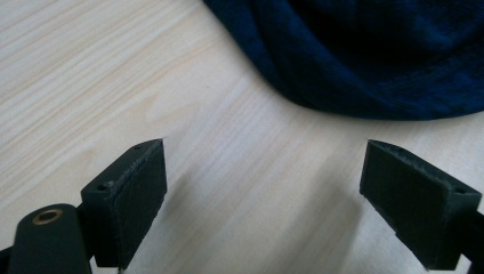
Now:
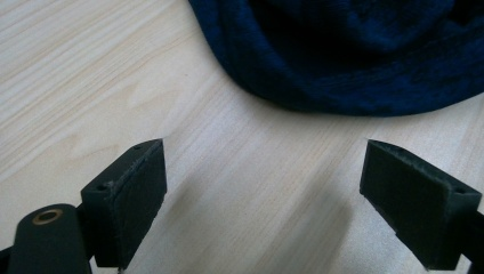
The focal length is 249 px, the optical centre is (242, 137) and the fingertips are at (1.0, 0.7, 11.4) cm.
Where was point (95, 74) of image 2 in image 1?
[112, 85]
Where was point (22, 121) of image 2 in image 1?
[36, 134]
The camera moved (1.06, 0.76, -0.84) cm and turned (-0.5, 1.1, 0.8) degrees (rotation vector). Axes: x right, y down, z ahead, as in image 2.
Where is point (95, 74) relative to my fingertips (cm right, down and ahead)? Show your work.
Same point in image 1: (112, 85)
Lens distortion: small
With the camera's turn undone = (112, 85) rotated by (0.5, -1.1, -0.8) degrees = (105, 84)
Disparity in x = 105 - 95 = 10 px
Pixels from centre = 105 - 242 = -137 px
Depth = (focal length · move right - pixels from centre · move ahead) / disparity = (249 · 1.06 - (-137) · (-0.84)) / 10 = (263.94 - 115.08) / 10 = 148.86 / 10 = 14.9 cm
Right of the camera = (x - centre x) · depth / focal length = (95 - 242) · 14.9 / 249 = -8.8 cm
Down from the camera = (y - centre y) · depth / focal length = (74 - 137) · 14.9 / 249 = -3.8 cm
From the fingertips = (right, down, depth) - fingertips = (-8.8, -3.8, 14.9) - (1.0, 0.7, 11.4) = (-9.8, -4.5, 3.5) cm
Is that point where the fingertips would close? no
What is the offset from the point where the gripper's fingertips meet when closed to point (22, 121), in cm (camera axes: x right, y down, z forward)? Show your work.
Same point in image 1: (36, 134)
Lens distortion: small
With the camera's turn undone = (36, 134) rotated by (0.5, -1.1, -0.8) degrees = (28, 135)
Disparity in y = 135 - 121 = 14 px
Pixels from centre = 135 - 137 = -2 px
Depth = (focal length · move down - pixels from centre · move ahead) / disparity = (249 · 0.76 - (-2) · (-0.84)) / 14 = (189.24 - 1.68) / 14 = 187.56 / 14 = 13.4 cm
Right of the camera ≈ -12.0 cm
Down from the camera ≈ -0.9 cm
From the fingertips = (right, down, depth) - fingertips = (-12.0, -0.9, 13.4) - (1.0, 0.7, 11.4) = (-13.0, -1.6, 2.0) cm
Is that point where the fingertips would close? no
